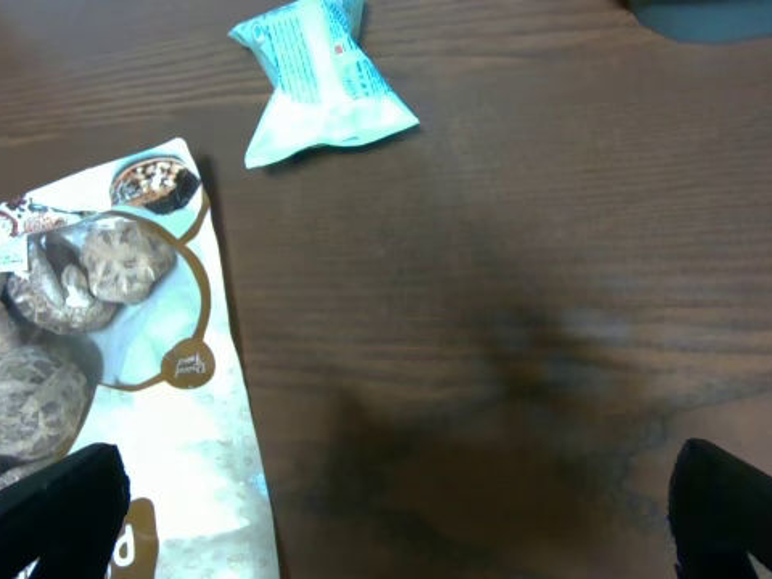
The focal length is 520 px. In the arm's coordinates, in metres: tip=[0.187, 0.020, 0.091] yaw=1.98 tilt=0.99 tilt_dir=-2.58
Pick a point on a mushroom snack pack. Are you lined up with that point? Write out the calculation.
Mushroom snack pack: at (55, 282)
Where the gripper would land, going straight down: (432, 529)
Offset right in the image ≈ -0.155 m
Offset up in the image ≈ 0.095 m
Image right, in the arm's axes = (cos(yaw), sin(yaw)) = (cos(1.98), sin(1.98)) = (-0.398, 0.917)
Image up, in the arm's axes = (-sin(yaw), cos(yaw)) = (-0.917, -0.398)
Move = offset right × image right + offset up × image up = -0.155 × (-0.398, 0.917) + 0.095 × (-0.917, -0.398) = (-0.025, -0.180) m
Target = tip + move = (0.187, 0.020) + (-0.025, -0.180) = (0.162, -0.160) m
Distance to move = √((-0.025)² + (-0.180)²) = 0.182 m
Lined up (within 0.02 m)? 0.182 ≥ 0.02, so no
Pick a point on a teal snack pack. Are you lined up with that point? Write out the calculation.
Teal snack pack: at (333, 106)
Where the gripper would land, going straight down: (432, 529)
Offset right in the image ≈ -0.036 m
Offset up in the image ≈ 0.186 m
Image right, in the arm's axes = (cos(yaw), sin(yaw)) = (cos(1.98), sin(1.98)) = (-0.398, 0.917)
Image up, in the arm's axes = (-sin(yaw), cos(yaw)) = (-0.917, -0.398)
Move = offset right × image right + offset up × image up = -0.036 × (-0.398, 0.917) + 0.186 × (-0.917, -0.398) = (-0.156, -0.107) m
Target = tip + move = (0.187, 0.020) + (-0.156, -0.107) = (0.031, -0.087) m
Distance to move = √((-0.156)² + (-0.107)²) = 0.189 m
Lined up (within 0.02 m)? 0.189 ≥ 0.02, so no
